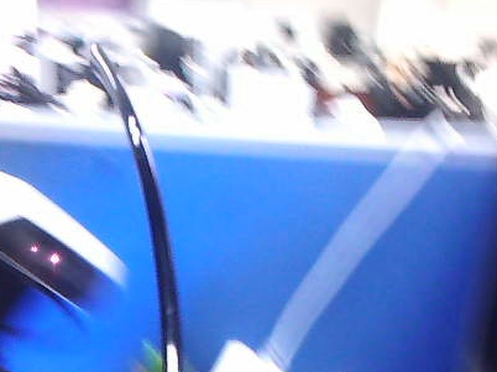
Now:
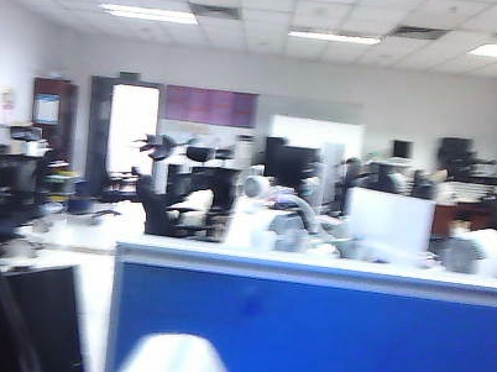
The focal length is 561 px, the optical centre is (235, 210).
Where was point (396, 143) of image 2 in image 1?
[284, 32]
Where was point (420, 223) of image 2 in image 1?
[299, 104]
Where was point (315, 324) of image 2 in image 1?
[167, 181]
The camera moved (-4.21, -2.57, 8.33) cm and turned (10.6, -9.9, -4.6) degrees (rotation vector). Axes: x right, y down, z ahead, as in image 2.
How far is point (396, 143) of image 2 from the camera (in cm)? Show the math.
Match in image 1: (284, 32)
Lens distortion: small
Corrected for the turn = (284, 32) rotated by (-10.6, 9.9, 4.6) degrees = (390, 146)
Shift in x = 390 - 396 = -6 px, too small to triangulate
Estimated depth ≈ 581.4 cm
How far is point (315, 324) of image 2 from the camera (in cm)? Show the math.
Match in image 1: (167, 181)
Lens distortion: small
Corrected for the turn = (167, 181) rotated by (-10.6, 9.9, 4.6) degrees = (263, 284)
Shift in x = 263 - 315 = -52 px
Pixels from centre = 263 - 235 = 28 px
Depth = (focal length · move right - pixels from centre · move ahead) / shift = (561 · (-4.21) - 28 · 8.33) / (-52) = (-2361.81 - 233.24) / (-52) = -2595.05 / (-52) = 49.9 cm
